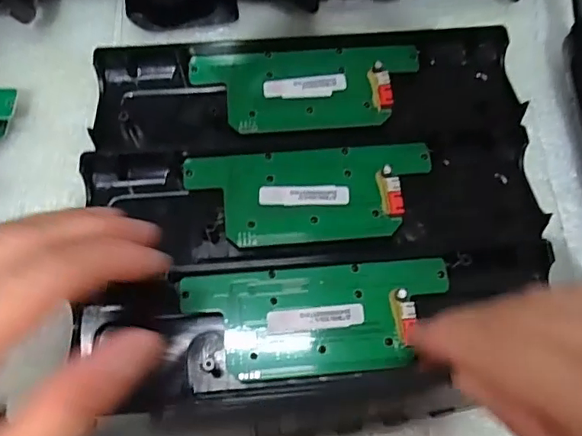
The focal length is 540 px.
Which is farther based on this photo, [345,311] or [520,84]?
[520,84]

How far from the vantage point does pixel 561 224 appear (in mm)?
304

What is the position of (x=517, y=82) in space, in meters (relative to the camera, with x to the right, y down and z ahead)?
(0.139, -0.083, 0.328)

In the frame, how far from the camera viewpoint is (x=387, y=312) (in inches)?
10.77

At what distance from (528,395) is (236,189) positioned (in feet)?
0.588

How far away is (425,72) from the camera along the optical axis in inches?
12.98

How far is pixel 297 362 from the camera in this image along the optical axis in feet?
0.863

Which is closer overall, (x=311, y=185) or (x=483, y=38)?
(x=311, y=185)

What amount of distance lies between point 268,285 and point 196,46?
0.505 feet

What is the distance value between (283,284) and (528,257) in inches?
5.14

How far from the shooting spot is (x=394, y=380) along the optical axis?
24.4 cm

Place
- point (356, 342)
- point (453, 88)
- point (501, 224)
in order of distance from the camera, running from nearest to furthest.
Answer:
point (356, 342)
point (501, 224)
point (453, 88)

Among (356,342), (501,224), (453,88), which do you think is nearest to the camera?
(356,342)

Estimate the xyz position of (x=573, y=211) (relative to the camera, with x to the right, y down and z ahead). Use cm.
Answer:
(16.2, -0.4, 30.7)

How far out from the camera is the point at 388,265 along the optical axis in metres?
0.285

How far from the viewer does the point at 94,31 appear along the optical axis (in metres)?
0.349

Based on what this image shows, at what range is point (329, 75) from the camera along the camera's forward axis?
1.064ft

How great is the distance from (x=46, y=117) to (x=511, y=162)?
0.277m

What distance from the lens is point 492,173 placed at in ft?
1.007

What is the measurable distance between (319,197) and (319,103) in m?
0.061

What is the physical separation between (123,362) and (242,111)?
0.619ft

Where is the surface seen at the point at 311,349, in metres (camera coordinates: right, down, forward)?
(0.010, 0.065, 0.266)

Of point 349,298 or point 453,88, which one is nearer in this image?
point 349,298
